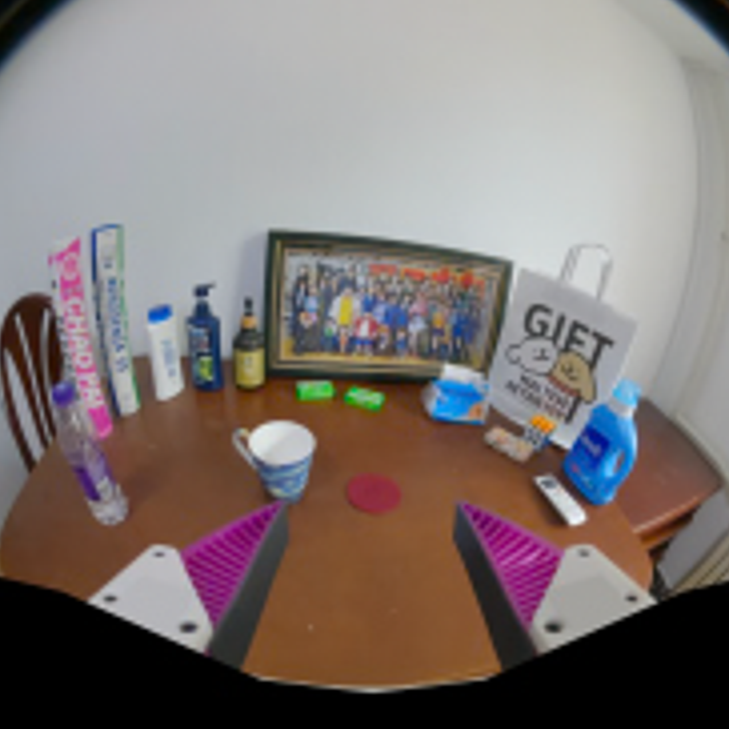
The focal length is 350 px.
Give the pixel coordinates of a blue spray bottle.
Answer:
(610, 438)

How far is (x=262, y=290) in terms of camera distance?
83.3 centimetres

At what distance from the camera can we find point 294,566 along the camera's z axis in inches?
15.94

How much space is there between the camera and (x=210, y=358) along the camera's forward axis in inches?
27.80

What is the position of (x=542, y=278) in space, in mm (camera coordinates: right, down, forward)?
(381, -188, 668)

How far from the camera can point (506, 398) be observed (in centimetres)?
78.8

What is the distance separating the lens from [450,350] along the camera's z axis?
89.1 centimetres

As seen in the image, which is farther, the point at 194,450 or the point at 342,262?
the point at 342,262

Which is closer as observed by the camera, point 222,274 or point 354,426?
point 354,426

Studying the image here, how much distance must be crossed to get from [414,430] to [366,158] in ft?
2.069

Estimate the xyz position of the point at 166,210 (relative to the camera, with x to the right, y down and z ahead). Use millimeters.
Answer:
(-487, -380, 694)

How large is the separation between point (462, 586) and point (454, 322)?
2.086 ft

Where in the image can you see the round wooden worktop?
[366, 590]

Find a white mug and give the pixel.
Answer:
(278, 454)

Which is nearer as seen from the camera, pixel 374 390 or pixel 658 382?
pixel 374 390

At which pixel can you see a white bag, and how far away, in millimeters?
(566, 350), 653 millimeters

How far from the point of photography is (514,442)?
0.675 m

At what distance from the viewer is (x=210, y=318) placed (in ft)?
2.236

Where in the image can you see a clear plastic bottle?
(98, 470)

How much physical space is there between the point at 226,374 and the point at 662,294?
1608 millimetres

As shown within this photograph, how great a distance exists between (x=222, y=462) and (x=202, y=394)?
0.760 ft

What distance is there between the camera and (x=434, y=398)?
0.742 m
